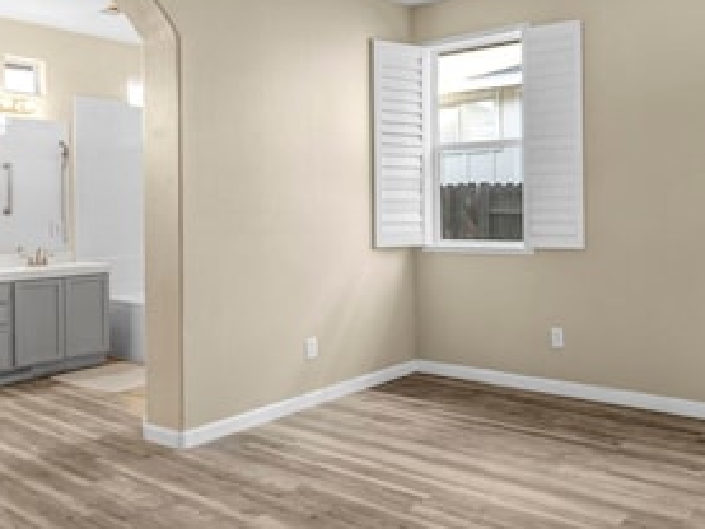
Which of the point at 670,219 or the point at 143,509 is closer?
the point at 143,509

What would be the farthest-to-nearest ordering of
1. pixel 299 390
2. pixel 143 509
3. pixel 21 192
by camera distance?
pixel 21 192
pixel 299 390
pixel 143 509

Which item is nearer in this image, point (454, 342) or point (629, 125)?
point (629, 125)

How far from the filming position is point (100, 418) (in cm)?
445

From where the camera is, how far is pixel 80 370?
5.83 meters

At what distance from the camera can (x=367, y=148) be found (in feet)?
15.4

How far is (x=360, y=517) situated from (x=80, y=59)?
488 centimetres

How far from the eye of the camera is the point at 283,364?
4244 millimetres

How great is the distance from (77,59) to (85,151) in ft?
2.52

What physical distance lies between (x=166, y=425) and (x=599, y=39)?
329cm

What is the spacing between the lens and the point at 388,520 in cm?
278

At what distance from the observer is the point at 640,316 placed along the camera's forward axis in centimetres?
384

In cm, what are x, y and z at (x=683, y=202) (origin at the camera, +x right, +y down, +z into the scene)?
(190, -35, 357)

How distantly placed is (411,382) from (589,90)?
2.34m

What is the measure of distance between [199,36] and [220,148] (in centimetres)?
60

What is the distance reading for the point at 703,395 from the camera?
3600mm

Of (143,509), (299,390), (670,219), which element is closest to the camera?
(143,509)

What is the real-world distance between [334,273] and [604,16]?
2.36m

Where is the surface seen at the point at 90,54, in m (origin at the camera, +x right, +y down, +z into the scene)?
(-2.16, -1.83, 6.22)

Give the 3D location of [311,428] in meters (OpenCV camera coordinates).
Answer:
(-0.18, 0.90, 3.97)

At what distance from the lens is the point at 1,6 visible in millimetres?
5329

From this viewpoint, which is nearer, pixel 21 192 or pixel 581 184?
pixel 581 184

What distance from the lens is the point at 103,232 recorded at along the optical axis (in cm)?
641
